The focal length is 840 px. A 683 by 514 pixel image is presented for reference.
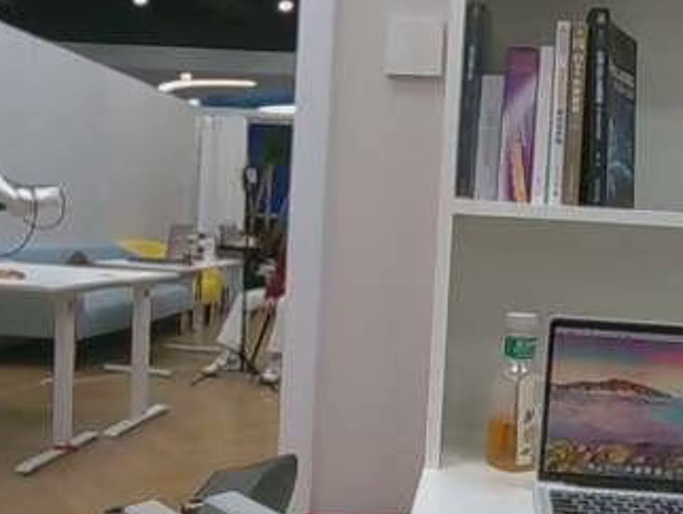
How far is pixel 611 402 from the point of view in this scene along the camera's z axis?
93.5 cm

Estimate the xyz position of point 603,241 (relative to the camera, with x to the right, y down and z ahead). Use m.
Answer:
(0.398, -0.024, 1.231)

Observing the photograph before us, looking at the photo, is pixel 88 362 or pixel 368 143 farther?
pixel 88 362

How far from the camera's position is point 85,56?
6.313 m

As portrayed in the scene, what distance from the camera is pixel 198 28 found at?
22.711 ft

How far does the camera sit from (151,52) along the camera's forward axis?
21.247ft

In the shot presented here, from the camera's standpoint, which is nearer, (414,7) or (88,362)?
(414,7)

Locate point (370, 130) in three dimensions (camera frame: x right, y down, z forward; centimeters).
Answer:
(4.7, -19.4, 129.8)

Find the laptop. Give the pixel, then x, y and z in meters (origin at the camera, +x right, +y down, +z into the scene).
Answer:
[669,434], at (0.381, 0.207, 0.928)

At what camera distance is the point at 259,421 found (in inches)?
171.63

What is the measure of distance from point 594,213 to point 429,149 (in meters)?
0.331

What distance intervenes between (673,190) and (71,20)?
6.187 m

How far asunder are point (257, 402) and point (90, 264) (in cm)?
199.2

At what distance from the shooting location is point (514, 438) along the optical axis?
104.0cm

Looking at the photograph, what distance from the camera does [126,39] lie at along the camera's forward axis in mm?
6363

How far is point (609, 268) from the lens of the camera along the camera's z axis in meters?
1.232

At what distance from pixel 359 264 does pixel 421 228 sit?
112 mm

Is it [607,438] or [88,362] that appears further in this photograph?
[88,362]
